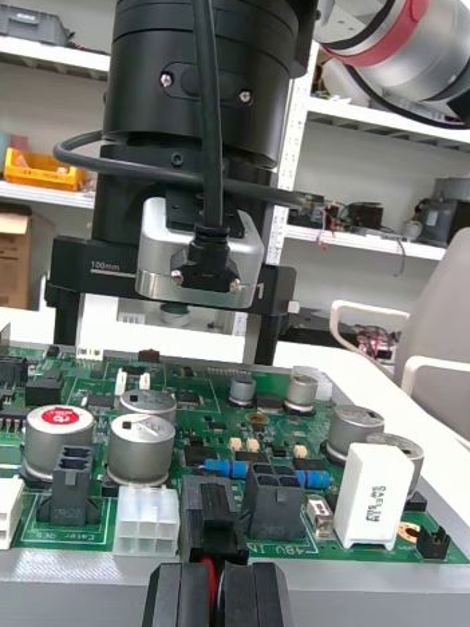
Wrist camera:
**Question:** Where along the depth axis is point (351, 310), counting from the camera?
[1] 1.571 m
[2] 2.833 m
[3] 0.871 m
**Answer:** [1]

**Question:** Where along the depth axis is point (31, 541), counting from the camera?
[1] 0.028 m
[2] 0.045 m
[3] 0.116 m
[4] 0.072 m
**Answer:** [3]

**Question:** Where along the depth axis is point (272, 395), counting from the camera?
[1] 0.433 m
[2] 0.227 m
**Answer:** [2]

